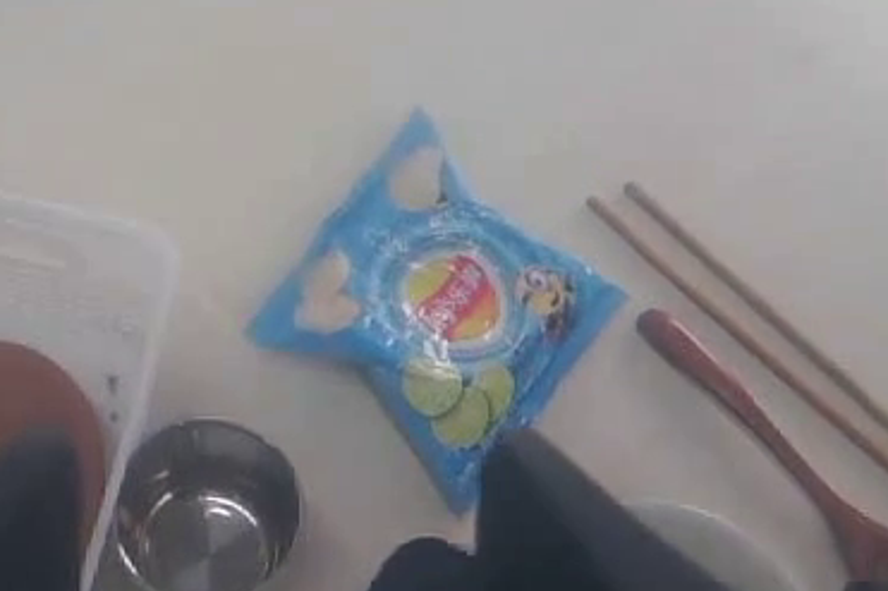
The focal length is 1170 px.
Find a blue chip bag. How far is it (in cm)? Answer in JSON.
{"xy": [463, 317], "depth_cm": 49.6}
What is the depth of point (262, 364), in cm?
51.7
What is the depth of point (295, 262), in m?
0.543
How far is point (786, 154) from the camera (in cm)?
58.5
